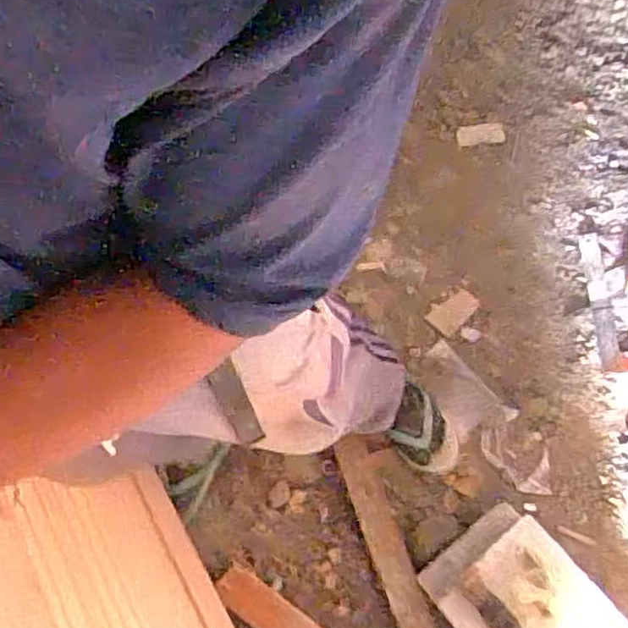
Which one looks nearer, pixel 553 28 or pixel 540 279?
pixel 540 279

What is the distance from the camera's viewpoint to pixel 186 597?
3.124 feet

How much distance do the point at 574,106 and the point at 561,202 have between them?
0.235 m

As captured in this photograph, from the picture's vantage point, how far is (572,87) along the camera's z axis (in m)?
1.430

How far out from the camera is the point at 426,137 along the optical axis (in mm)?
1561

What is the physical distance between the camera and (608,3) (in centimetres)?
148.2

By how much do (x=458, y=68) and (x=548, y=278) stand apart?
0.601m

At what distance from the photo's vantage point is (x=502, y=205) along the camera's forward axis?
1416 mm

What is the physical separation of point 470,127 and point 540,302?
0.456m

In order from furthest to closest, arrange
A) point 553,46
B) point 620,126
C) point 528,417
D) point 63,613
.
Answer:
point 553,46, point 620,126, point 528,417, point 63,613

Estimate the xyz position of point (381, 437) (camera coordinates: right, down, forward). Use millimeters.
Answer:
(124, 227, 1227)

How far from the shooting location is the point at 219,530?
46.63 inches

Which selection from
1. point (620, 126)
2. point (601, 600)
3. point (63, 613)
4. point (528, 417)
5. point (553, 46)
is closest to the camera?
point (63, 613)

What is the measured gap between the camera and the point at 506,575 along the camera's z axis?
0.953 metres

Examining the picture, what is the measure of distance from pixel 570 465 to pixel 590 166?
0.611m

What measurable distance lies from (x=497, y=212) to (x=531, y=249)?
0.404ft

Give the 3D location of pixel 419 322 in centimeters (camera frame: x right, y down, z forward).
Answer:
(21.4, 1.6, 135.6)

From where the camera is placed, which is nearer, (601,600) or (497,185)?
(601,600)

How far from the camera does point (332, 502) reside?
1184 millimetres

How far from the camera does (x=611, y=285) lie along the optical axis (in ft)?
4.035

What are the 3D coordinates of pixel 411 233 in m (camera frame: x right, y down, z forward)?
(0.217, -0.178, 1.490)

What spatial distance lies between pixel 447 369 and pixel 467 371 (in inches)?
1.63

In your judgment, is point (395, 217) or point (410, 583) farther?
point (395, 217)
